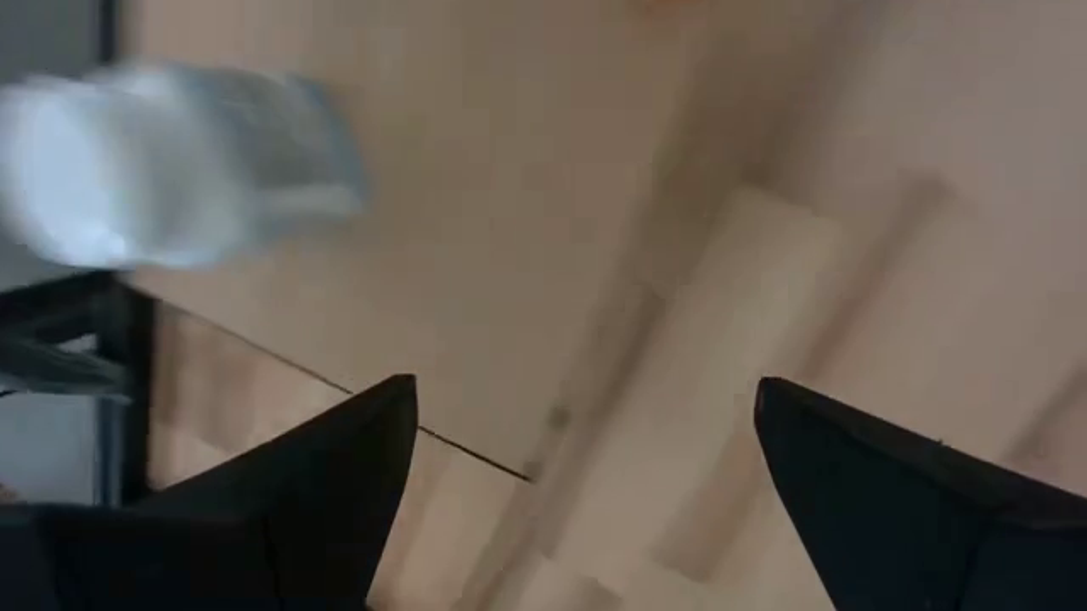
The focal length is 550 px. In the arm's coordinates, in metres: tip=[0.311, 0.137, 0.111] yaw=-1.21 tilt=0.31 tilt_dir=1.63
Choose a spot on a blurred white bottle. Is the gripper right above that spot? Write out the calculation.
Blurred white bottle: pixel (170, 162)
Spot straight below the gripper: (661, 285)
Error right in the picture ≈ -0.116 m
Error up in the picture ≈ 0.048 m
Picture right, in the arm's axes = (cos(yaw), sin(yaw)) = (cos(-1.21), sin(-1.21)) = (0.353, -0.936)
Picture up, in the arm's axes = (-sin(yaw), cos(yaw)) = (0.936, 0.353)
Move = error right × picture right + error up × picture up = -0.116 × (0.353, -0.936) + 0.048 × (0.936, 0.353) = (0.004, 0.126) m
Goal = tip + move = (0.311, 0.137) + (0.004, 0.126) = (0.315, 0.263) m
Distance to move = √(0.004² + 0.126²) = 0.126 m
Lined up (within 0.02 m)? 0.126 ≥ 0.02, so no
